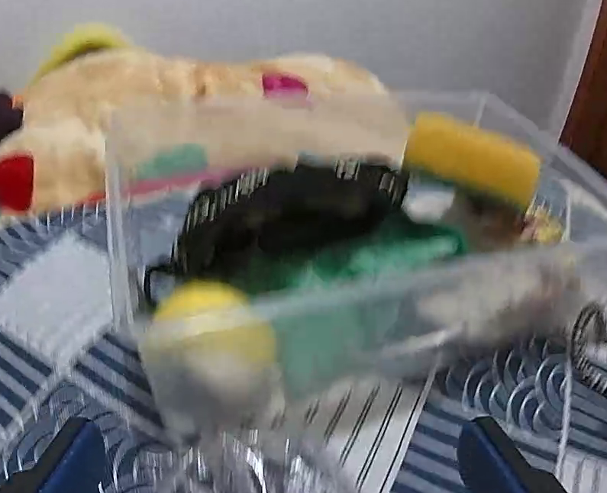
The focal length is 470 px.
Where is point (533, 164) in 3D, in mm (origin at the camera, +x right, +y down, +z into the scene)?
(109, -41, 203)

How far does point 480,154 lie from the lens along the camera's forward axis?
0.669ft

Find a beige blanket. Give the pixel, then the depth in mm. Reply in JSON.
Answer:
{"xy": [206, 84], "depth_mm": 723}

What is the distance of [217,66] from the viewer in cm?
76.8

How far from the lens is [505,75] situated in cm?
194.0

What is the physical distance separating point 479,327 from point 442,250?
39mm

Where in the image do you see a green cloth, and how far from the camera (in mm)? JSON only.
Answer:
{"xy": [374, 259], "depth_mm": 205}

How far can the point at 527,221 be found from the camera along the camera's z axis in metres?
0.225

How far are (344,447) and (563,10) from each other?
2390mm

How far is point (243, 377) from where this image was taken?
0.160 meters

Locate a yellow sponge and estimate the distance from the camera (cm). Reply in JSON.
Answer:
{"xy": [473, 156], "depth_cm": 20.4}

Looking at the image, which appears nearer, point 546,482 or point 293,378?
point 546,482

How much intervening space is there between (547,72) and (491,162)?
7.493 feet

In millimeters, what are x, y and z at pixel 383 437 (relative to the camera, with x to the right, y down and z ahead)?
(34, 79, 182)

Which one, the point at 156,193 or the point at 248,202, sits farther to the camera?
the point at 156,193

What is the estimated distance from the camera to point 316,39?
157.2 centimetres

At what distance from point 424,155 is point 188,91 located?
0.586 meters

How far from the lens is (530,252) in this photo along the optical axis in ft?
0.571

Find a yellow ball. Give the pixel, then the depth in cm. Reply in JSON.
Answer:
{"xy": [206, 320], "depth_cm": 13.4}

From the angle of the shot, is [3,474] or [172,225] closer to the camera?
[3,474]

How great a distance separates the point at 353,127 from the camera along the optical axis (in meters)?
0.299

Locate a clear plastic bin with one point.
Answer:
(573,259)
